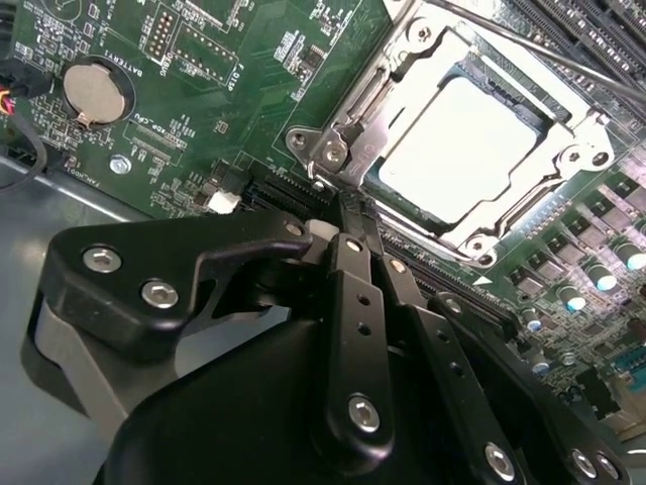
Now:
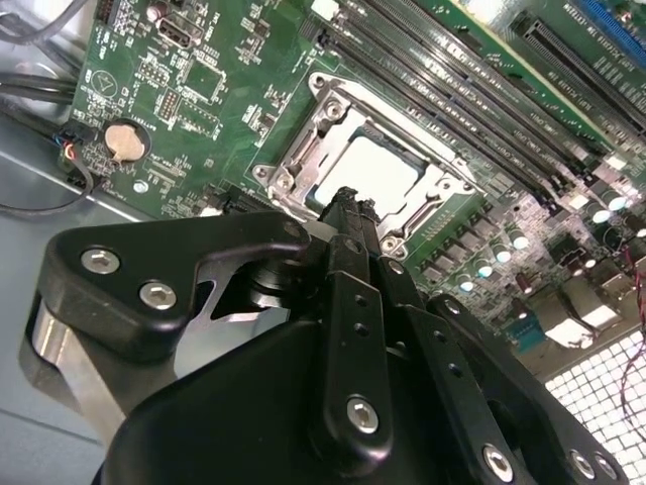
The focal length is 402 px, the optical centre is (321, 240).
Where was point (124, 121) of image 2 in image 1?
[93, 60]
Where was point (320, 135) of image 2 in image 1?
[394, 78]
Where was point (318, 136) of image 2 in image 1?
[391, 79]
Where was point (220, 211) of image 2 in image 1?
[236, 200]
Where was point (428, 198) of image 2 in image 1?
[543, 177]
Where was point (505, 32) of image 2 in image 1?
out of view
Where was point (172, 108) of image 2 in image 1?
[166, 39]
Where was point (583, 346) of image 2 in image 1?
out of view
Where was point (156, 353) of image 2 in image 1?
on the gripper
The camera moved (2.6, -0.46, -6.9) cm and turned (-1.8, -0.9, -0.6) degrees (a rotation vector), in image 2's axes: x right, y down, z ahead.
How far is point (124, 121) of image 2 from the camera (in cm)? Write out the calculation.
In image 1: (93, 60)
Lens distortion: small
Without the rotation = (93, 60) rotated by (1.8, 0.9, 0.6) degrees = (100, 44)
Parallax in y = 44 - 121 = -77 px
Pixels from centre = 44 - 240 = -196 px
Depth = (focal length × move down - pixels from centre × move ahead) / parallax = (402 × (-0.46) - (-196) × (-6.9)) / (-77) = (-184.92 - 1352.4) / (-77) = -1537.32 / (-77) = 20.0 cm
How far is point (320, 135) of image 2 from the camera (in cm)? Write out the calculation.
In image 1: (394, 78)
Lens distortion: small
Without the rotation = (394, 78) rotated by (1.8, 0.9, 0.6) degrees = (403, 63)
Parallax in x = 403 - 320 = 83 px
Pixels from centre = 403 - 321 = 82 px
Depth = (focal length × move right - pixels from centre × move ahead) / parallax = (402 × 2.6 - 82 × (-6.9)) / 83 = (1045.2 - (-565.8)) / 83 = 1611 / 83 = 19.4 cm
